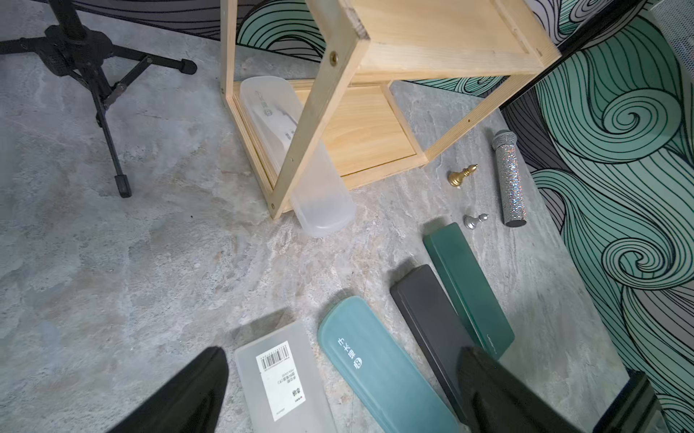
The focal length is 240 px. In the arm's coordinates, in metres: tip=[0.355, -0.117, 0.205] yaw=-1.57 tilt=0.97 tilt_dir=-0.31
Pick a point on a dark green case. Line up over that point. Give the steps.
Dark green case: at (475, 304)
Where the gripper would land: (271, 347)
Gap right in the image ≈ 0.301 m
Gap up in the image ≈ 0.053 m
Image right, in the arm's axes = (cos(yaw), sin(yaw)) = (cos(-1.57), sin(-1.57)) = (0.001, -1.000)
Image up, in the arm's axes = (-sin(yaw), cos(yaw)) = (1.000, 0.001)
Move = gap right · image right + gap up · image up = 0.301 · (0.001, -1.000) + 0.053 · (1.000, 0.001) = (0.053, -0.301) m
Target = tip + move = (0.355, -0.117) + (0.053, -0.301) = (0.408, -0.418) m
Distance to move = √(0.053² + (-0.301)²) = 0.306 m
Already lined up (within 0.02 m)? 0.306 ≥ 0.02, so no
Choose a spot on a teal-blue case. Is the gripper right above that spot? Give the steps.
Teal-blue case: at (377, 367)
Where the gripper would land: (271, 347)
Gap right in the image ≈ 0.123 m
Gap up in the image ≈ -0.021 m
Image right, in the arm's axes = (cos(yaw), sin(yaw)) = (cos(-1.57), sin(-1.57)) = (0.001, -1.000)
Image up, in the arm's axes = (-sin(yaw), cos(yaw)) = (1.000, 0.001)
Move = gap right · image right + gap up · image up = 0.123 · (0.001, -1.000) + (-0.021) · (1.000, 0.001) = (-0.021, -0.123) m
Target = tip + move = (0.355, -0.117) + (-0.021, -0.123) = (0.334, -0.240) m
Distance to move = √((-0.021)² + (-0.123)²) = 0.125 m
Lined up (within 0.02 m)? 0.125 ≥ 0.02, so no
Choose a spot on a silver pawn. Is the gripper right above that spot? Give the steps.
Silver pawn: at (471, 221)
Where the gripper would land: (271, 347)
Gap right in the image ≈ 0.349 m
Gap up in the image ≈ 0.198 m
Image right, in the arm's axes = (cos(yaw), sin(yaw)) = (cos(-1.57), sin(-1.57)) = (0.001, -1.000)
Image up, in the arm's axes = (-sin(yaw), cos(yaw)) = (1.000, 0.001)
Move = gap right · image right + gap up · image up = 0.349 · (0.001, -1.000) + 0.198 · (1.000, 0.001) = (0.198, -0.349) m
Target = tip + move = (0.355, -0.117) + (0.198, -0.349) = (0.553, -0.466) m
Distance to move = √(0.198² + (-0.349)²) = 0.401 m
Lined up (within 0.02 m)? 0.401 ≥ 0.02, so no
